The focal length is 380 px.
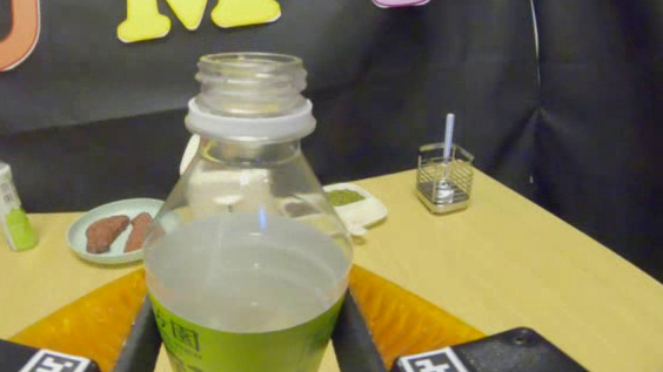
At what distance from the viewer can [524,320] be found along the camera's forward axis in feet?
1.149

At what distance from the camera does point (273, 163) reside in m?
0.092

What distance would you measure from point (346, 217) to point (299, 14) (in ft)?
1.551

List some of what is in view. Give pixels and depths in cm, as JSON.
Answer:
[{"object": "orange coaster", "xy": [75, 326], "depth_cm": 8.6}, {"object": "uncapped juice bottle", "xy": [248, 274], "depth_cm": 9.0}]

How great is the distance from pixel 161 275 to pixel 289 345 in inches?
1.66

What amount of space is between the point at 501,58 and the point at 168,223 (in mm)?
1007

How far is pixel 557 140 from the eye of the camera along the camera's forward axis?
0.919m

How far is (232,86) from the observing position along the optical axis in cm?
8.0

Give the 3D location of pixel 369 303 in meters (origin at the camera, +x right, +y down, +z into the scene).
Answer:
(0.014, 0.044, 0.119)

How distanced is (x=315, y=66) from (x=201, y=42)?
0.240m

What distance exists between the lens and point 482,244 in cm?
51.9

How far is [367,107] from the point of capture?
0.817m

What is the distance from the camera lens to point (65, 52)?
1.867 feet

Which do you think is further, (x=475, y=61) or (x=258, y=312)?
(x=475, y=61)

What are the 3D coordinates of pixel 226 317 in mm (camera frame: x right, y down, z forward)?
(-24, 39, 89)

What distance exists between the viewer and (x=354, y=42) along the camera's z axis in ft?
2.455

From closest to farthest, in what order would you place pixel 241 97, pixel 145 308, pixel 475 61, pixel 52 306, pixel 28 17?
pixel 241 97
pixel 145 308
pixel 52 306
pixel 28 17
pixel 475 61

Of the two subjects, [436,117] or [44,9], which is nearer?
[44,9]
